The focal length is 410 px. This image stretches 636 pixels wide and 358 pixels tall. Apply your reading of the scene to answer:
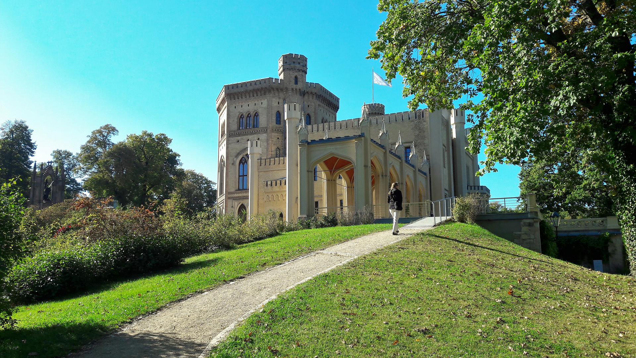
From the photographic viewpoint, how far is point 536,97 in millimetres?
9016

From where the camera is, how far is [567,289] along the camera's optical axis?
31.0 ft

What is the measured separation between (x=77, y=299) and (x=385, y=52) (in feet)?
34.9

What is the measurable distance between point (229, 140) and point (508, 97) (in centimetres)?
4364

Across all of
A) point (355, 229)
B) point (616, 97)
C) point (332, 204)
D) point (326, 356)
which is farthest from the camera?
point (332, 204)

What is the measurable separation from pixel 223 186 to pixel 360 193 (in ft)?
100

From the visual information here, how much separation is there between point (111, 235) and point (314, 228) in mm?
10691

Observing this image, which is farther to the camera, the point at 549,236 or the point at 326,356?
the point at 549,236

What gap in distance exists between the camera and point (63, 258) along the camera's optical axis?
10.2m

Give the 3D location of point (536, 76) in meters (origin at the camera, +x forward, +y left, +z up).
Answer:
(8.78, -4.69, 2.19)

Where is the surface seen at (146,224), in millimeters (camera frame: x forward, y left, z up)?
(12953, 5419, -1429)

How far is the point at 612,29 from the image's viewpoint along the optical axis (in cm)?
845

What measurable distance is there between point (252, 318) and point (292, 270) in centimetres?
333

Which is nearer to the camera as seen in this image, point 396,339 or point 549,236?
point 396,339

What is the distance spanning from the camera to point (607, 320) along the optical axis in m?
7.59

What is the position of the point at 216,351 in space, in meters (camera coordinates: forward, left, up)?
(5.67, 1.40, -2.38)

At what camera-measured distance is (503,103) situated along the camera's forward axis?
9.55 m

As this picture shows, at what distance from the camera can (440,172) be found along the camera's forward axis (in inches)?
1371

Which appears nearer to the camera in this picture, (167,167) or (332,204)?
(332,204)

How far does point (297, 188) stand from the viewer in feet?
94.8

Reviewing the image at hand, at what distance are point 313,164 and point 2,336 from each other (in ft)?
63.6

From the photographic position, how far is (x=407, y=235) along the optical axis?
14.7 m

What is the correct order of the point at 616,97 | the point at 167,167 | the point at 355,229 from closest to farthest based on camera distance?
the point at 616,97 → the point at 355,229 → the point at 167,167
